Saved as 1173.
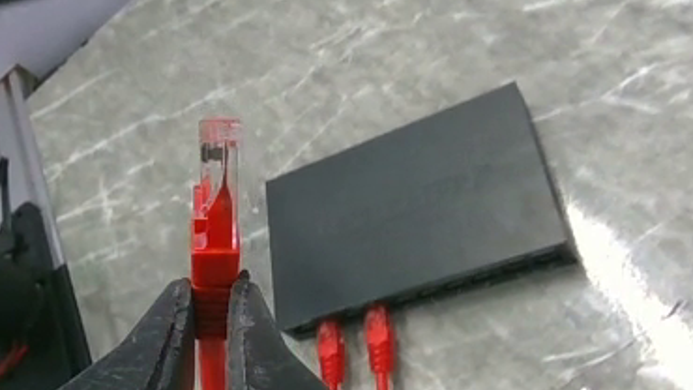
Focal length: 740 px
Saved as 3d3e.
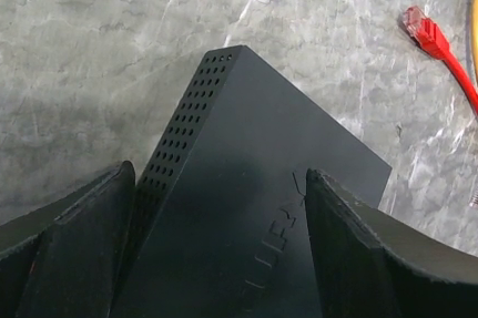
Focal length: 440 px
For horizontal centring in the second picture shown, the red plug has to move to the left.
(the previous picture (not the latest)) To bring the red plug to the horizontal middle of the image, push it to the right.
